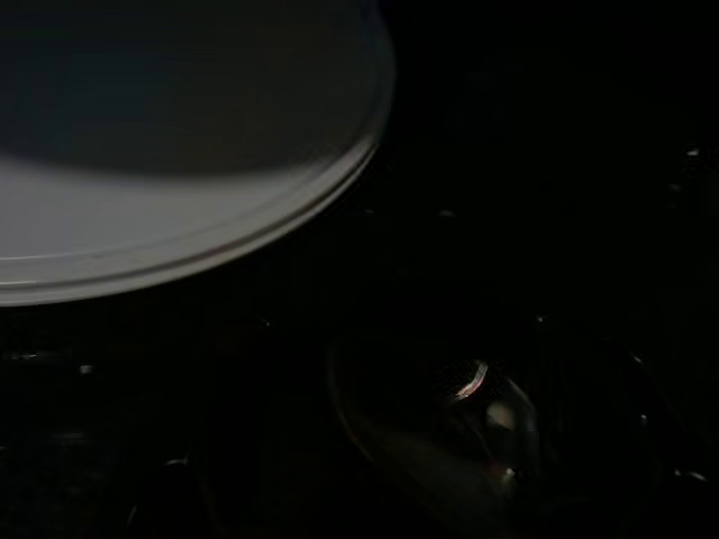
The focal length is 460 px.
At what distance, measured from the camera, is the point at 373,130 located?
0.163 m

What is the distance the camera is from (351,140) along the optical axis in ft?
0.512

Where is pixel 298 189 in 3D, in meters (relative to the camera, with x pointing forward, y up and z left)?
(0.140, 0.025, 0.020)

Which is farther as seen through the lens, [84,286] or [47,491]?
[84,286]

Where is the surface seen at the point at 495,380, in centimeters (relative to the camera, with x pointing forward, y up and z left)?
(9.6, -2.3, -2.8)

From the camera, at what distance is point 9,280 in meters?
0.108

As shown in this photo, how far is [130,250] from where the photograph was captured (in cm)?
11.8

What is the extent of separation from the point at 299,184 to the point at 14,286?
0.255ft

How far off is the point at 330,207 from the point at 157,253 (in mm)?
56

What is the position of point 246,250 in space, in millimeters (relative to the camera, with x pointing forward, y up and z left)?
(130, 6, 33)

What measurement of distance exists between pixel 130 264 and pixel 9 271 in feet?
0.087

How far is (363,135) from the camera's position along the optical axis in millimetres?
159

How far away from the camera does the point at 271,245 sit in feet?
0.439

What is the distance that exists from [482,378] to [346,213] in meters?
0.072

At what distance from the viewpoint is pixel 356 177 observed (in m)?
0.153

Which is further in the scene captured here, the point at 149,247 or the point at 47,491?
the point at 149,247

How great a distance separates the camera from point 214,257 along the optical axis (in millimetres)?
125

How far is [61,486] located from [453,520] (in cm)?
7.6

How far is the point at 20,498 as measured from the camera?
0.093m
